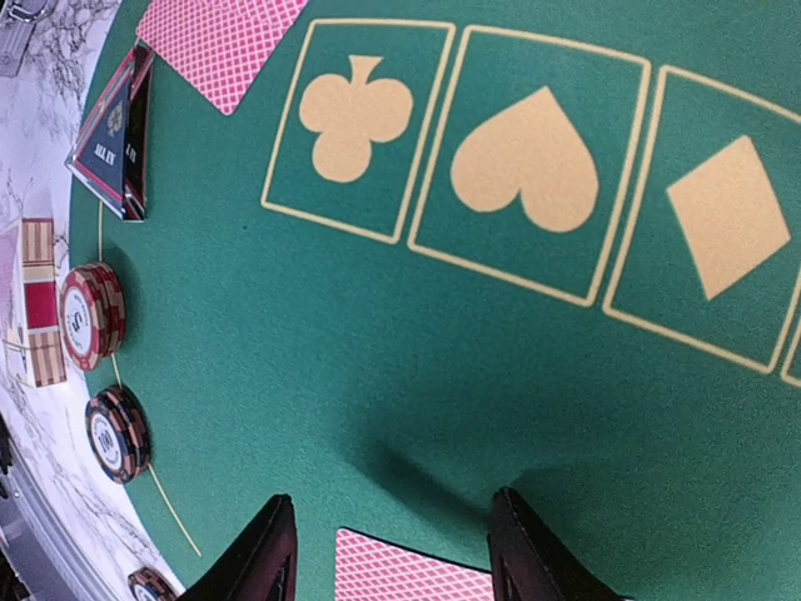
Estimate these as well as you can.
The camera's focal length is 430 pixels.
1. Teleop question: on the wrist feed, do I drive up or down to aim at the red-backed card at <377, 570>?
Down
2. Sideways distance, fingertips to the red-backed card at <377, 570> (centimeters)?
0.5 cm to the left
